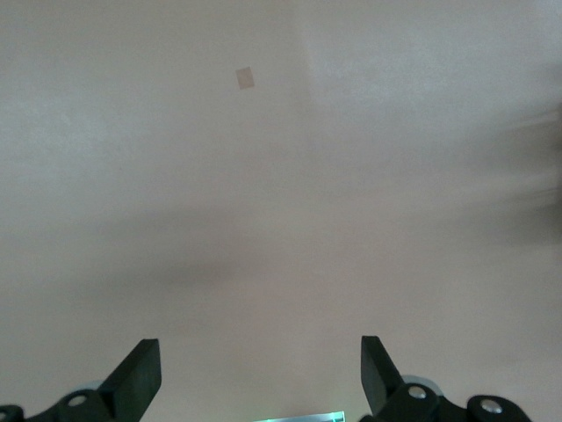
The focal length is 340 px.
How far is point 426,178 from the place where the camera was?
576 millimetres

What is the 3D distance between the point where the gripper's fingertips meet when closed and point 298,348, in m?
0.512

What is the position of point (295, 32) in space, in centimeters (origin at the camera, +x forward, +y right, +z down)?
(52.6, 1.8, -28.4)

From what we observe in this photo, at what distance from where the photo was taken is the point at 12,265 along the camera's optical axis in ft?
1.957

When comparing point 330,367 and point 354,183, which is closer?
point 354,183

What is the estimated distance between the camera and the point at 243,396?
2.159ft

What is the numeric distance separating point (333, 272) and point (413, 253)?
5.73 inches

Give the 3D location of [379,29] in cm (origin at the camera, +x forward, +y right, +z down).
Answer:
(52.7, 15.0, -28.9)

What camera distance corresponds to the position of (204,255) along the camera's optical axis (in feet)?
1.962

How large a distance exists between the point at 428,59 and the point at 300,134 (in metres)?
0.234

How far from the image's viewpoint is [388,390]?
113 millimetres

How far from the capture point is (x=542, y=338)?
0.641m

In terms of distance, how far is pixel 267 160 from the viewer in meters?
0.566

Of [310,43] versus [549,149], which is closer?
[310,43]

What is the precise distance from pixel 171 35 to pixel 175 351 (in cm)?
54.6

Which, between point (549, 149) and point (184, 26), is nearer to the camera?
point (184, 26)

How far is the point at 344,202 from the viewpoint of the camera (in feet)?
1.911

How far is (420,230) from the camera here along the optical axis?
594 millimetres

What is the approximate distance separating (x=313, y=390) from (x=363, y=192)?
394 mm

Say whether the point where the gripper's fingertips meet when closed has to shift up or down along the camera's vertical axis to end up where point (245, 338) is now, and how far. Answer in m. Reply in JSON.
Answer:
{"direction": "down", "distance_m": 0.169}

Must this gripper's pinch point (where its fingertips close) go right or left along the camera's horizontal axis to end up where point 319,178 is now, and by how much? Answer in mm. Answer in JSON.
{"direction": "right", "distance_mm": 70}

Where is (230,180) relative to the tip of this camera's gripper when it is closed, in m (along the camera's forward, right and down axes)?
(0.408, -0.079, -0.119)

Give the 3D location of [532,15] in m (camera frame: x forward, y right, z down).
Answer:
(0.525, 0.386, -0.309)

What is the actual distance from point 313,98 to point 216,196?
0.744 ft

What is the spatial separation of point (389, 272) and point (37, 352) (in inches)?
26.40
